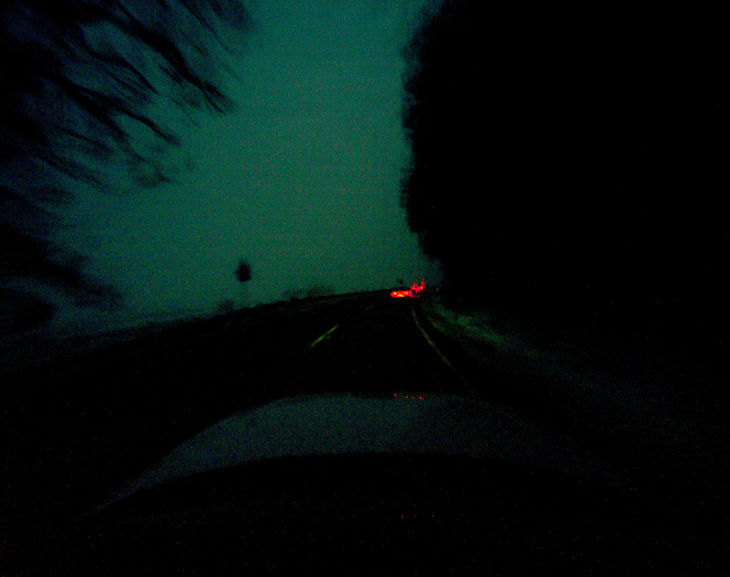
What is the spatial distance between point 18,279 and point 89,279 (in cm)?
437

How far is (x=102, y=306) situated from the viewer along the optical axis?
11979mm

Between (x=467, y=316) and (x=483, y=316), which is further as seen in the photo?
(x=467, y=316)

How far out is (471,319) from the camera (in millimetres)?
12825

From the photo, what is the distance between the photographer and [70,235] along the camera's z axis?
741 centimetres

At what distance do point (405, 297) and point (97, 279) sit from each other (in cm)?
2433

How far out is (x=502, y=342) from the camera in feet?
26.8

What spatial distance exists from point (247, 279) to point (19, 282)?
9.15 metres

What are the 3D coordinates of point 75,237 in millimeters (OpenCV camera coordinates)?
(-8110, -1327, 7514)

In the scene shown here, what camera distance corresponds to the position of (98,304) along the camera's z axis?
1022 cm

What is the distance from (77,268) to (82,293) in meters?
1.91

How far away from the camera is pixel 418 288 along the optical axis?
4214 cm

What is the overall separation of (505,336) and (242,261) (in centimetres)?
1164

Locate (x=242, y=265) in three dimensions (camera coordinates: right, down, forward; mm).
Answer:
(-6076, -1015, 13025)

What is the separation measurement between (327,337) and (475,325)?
21.3 ft

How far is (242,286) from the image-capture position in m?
13.1

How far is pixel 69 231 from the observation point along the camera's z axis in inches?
288

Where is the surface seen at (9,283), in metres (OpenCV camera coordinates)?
(-14.90, -0.12, 11.27)

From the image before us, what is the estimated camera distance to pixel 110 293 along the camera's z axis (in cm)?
1082
